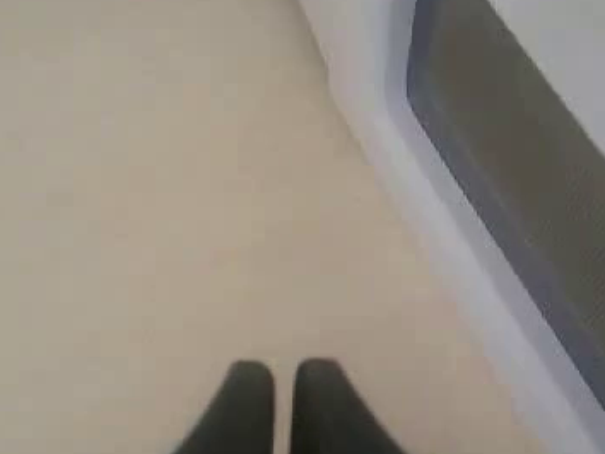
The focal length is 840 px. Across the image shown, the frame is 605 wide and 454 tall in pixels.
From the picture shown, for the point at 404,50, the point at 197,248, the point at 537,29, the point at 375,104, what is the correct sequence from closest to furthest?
the point at 537,29, the point at 404,50, the point at 375,104, the point at 197,248

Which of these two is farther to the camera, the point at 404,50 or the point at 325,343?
the point at 325,343

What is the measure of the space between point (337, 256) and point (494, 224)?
9.9 centimetres

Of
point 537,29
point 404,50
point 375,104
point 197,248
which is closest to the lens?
point 537,29

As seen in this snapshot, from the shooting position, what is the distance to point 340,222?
1.379ft

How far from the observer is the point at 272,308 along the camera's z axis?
403 mm

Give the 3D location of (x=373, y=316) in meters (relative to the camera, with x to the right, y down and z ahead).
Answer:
(0.034, 0.042, 0.397)

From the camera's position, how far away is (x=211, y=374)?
15.41 inches

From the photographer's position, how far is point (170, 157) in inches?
17.56

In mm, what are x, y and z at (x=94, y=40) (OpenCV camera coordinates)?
(-120, -108, 488)

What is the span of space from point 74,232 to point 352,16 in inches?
7.20

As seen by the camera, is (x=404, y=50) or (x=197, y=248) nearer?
(x=404, y=50)

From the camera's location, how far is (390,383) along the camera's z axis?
38.2 centimetres

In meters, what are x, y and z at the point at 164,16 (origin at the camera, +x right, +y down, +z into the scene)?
(-0.080, -0.123, 0.491)

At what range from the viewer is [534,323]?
32.2cm

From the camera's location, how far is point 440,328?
1.287 feet

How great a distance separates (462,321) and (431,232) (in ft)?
0.148

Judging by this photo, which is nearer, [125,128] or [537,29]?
[537,29]

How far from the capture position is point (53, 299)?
415mm

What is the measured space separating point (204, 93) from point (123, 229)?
0.091 m

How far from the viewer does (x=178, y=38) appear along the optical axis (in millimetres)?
483

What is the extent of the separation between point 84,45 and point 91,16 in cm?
2.1

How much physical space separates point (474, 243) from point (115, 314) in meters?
0.177
